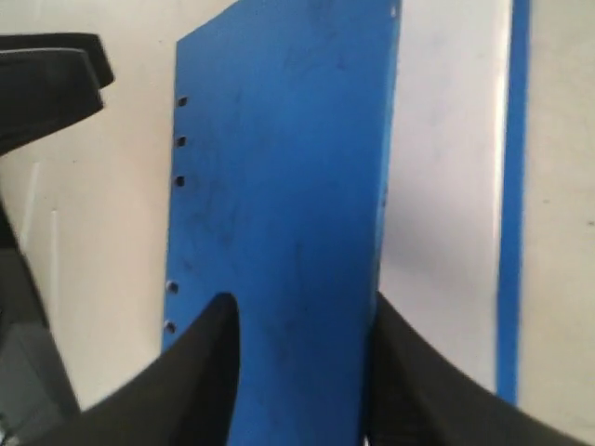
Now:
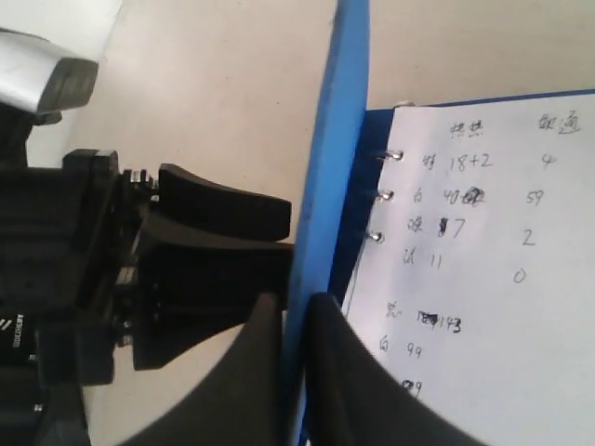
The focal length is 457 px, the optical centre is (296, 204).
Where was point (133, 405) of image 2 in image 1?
[85, 302]
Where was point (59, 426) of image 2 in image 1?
[15, 330]
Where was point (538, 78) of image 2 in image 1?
out of view
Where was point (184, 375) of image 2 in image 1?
[128, 267]
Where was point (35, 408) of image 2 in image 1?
out of view
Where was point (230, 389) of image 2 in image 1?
on the gripper
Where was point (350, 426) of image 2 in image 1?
on the gripper
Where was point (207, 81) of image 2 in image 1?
out of view
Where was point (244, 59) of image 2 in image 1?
out of view
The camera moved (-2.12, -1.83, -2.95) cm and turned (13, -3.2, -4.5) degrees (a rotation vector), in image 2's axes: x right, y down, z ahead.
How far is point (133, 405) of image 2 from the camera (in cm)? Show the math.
Match in image 1: (85, 302)
Lens distortion: small
With the camera's turn undone = (85, 302) rotated by (-13, 3.2, 4.5) degrees = (90, 396)
Disparity in x = 90 - 133 = -43 px
Pixels from centre = 90 - 296 = -206 px
Depth = (focal length * move right - pixels from centre * move ahead) / disparity = (457 * (-2.12) - (-206) * (-2.95)) / (-43) = (-968.84 - 607.7) / (-43) = -1576.54 / (-43) = 36.7 cm
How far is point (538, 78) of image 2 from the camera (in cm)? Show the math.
Match in image 1: out of view, so can't triangulate
Estimated depth ≈ 18.8 cm
